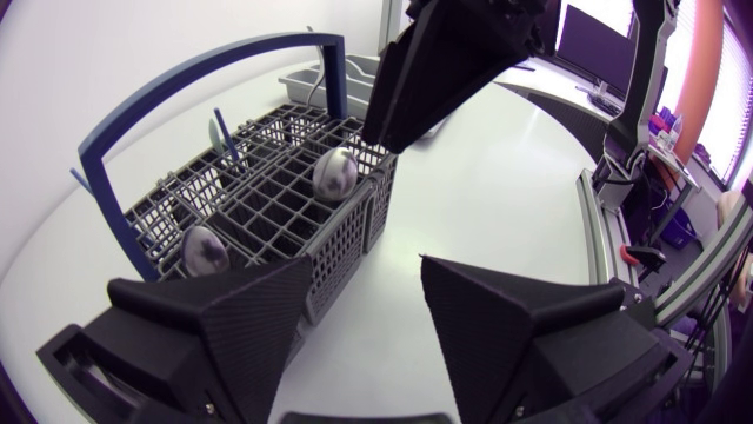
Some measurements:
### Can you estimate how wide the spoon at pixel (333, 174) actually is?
About 0.030 m.

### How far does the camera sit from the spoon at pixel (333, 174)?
About 0.170 m.

